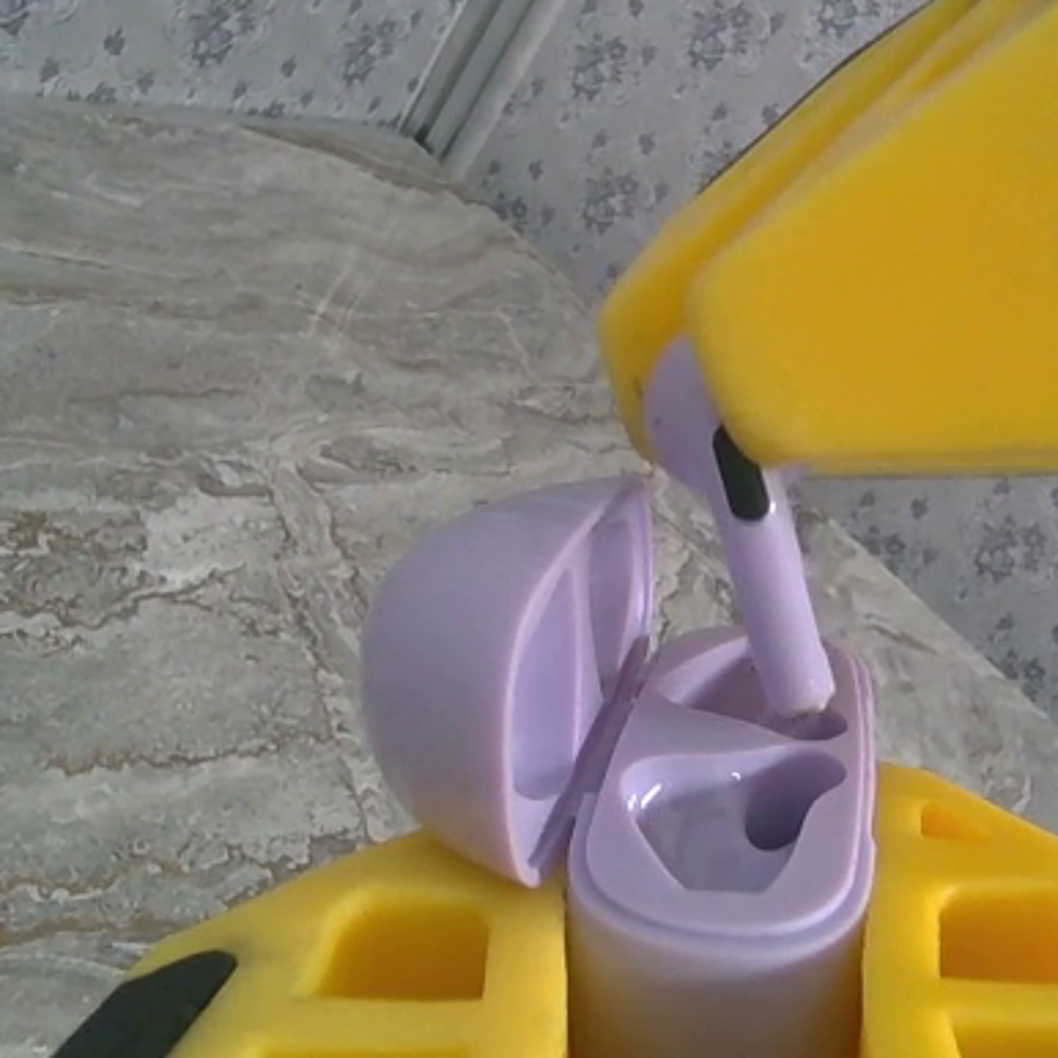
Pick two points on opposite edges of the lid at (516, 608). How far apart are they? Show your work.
Real size ≈ 2.8 cm
Edge pixels: (422, 826), (571, 484)
Apparent size = √((571 - 422)² + (826 - 484)²) = 373 px
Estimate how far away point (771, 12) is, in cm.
65.3
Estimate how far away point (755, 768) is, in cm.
8.3
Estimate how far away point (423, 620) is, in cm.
7.2
